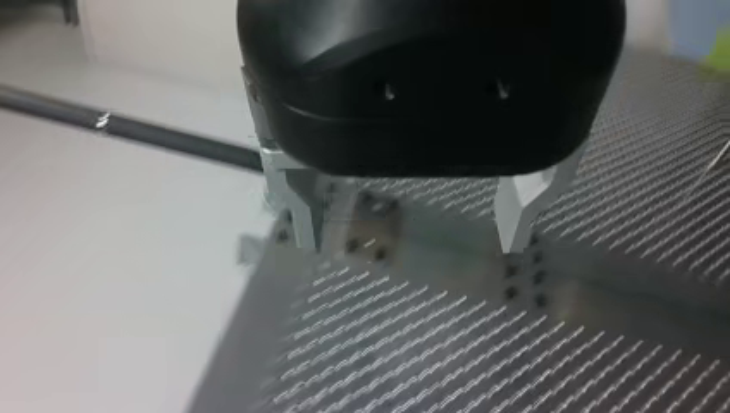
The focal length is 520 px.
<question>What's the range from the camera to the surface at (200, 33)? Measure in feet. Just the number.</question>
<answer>5.7</answer>
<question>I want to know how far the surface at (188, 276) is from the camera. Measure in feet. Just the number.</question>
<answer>4.1</answer>
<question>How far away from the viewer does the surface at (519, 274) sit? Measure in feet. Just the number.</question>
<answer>1.8</answer>
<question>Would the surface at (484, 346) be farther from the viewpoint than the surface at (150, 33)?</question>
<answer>No</answer>
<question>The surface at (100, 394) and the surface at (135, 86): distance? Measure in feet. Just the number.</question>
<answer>3.9</answer>
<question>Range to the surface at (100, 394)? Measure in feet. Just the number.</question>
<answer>3.3</answer>
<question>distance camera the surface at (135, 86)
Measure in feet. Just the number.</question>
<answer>6.0</answer>
